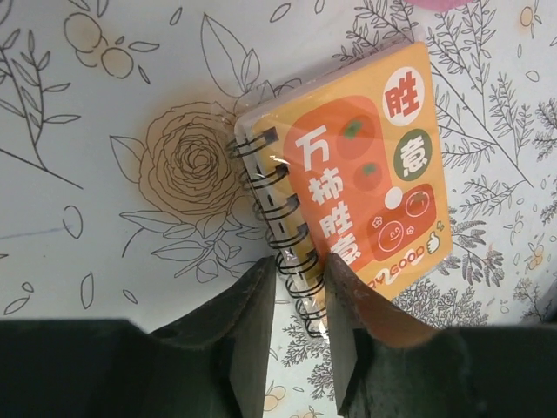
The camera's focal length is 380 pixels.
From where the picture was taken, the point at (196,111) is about 12 centimeters away.
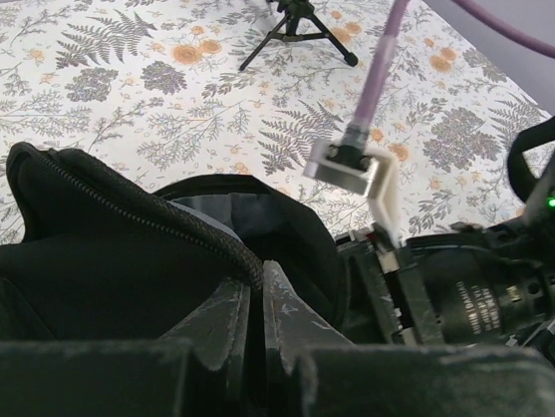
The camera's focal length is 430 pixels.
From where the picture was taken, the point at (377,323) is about 21 centimeters away.
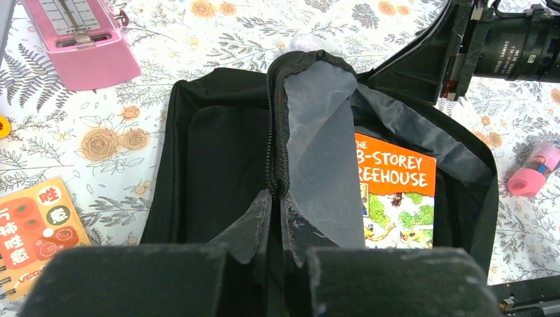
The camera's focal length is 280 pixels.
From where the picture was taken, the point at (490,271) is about 44 centimeters away.
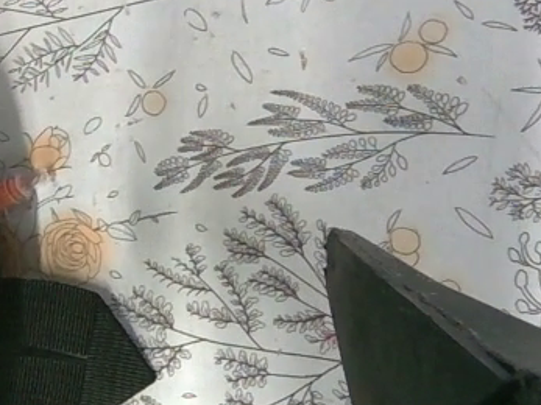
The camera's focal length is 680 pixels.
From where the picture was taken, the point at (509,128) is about 22 centimeters away.
